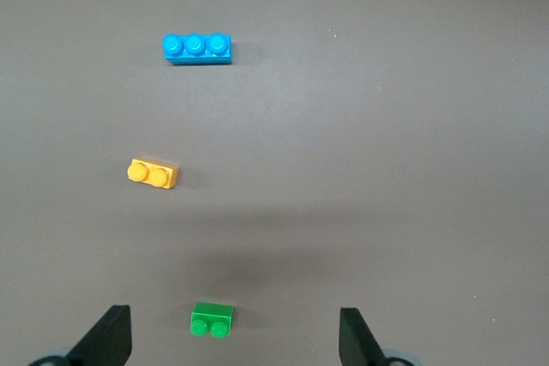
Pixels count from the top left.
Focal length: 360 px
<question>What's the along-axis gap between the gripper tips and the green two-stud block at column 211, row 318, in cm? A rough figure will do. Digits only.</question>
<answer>37</answer>
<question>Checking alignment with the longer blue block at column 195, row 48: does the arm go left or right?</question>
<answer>left</answer>
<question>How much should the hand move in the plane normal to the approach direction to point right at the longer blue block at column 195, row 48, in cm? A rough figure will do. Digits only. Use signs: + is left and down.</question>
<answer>[8, -22]</answer>
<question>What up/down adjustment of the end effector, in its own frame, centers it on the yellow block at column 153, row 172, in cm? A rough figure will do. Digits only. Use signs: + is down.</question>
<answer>-4</answer>
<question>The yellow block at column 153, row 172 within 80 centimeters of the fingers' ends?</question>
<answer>Yes.</answer>
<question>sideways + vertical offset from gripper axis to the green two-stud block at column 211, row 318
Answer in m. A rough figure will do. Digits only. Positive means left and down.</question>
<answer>[0.06, 0.18]</answer>
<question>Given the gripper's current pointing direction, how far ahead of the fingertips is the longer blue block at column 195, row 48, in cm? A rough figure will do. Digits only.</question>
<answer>35</answer>
